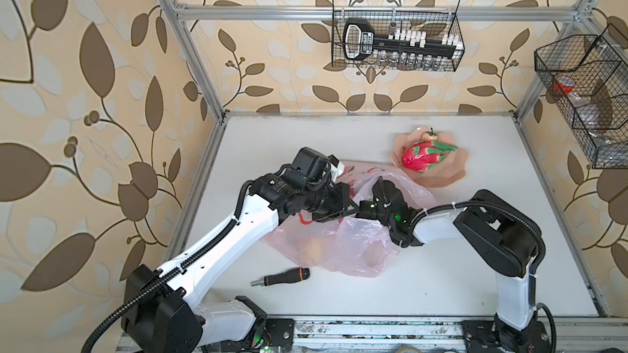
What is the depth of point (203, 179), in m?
1.074
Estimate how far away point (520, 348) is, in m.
0.674
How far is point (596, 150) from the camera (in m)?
0.646
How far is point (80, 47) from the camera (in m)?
0.640
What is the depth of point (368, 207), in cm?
80.5
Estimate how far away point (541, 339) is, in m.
0.747
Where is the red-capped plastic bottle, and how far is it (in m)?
(593, 100), 0.840 m
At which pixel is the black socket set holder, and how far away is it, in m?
(361, 41), 0.856 m
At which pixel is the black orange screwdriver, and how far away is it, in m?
(300, 274), 0.819 m
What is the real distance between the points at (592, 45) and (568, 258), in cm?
58.7
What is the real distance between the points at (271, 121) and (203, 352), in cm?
75.6
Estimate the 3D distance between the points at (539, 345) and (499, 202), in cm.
44.8
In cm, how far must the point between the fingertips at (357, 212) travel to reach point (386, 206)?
7.8
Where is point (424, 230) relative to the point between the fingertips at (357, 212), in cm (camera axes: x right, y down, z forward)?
14.3, 2.4, -7.7
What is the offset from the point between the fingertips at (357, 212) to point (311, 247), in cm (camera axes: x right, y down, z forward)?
-11.7, 10.6, 6.1
